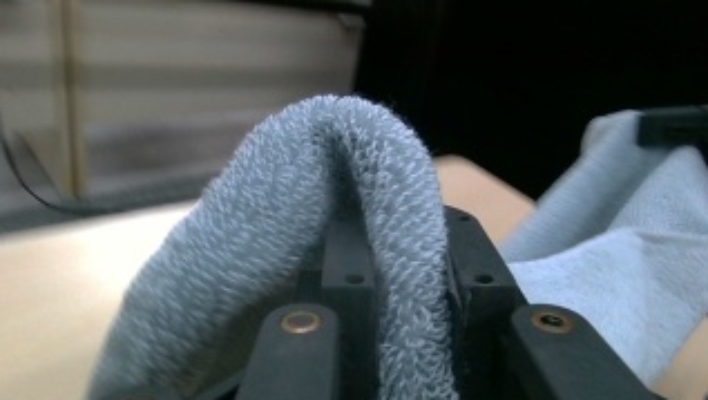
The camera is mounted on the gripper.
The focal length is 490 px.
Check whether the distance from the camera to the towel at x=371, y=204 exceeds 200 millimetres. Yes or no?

no

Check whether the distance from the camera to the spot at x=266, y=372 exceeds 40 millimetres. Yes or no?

yes

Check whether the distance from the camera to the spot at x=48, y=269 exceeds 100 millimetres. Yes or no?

yes

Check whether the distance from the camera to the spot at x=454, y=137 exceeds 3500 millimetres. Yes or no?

no

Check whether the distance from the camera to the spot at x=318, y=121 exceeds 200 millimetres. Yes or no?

no

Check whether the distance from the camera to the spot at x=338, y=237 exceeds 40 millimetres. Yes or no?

yes

